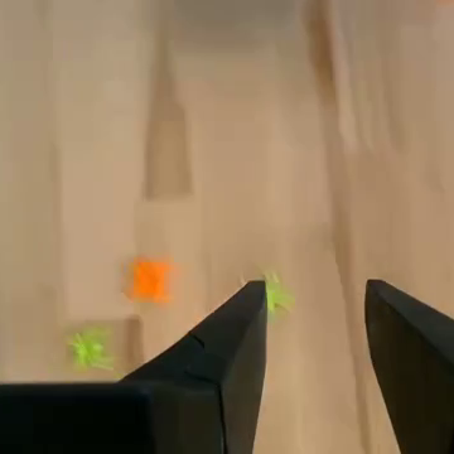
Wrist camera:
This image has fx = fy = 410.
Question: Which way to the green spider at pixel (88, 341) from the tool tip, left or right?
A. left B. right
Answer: A

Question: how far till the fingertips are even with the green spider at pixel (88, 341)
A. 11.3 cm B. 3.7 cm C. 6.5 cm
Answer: A

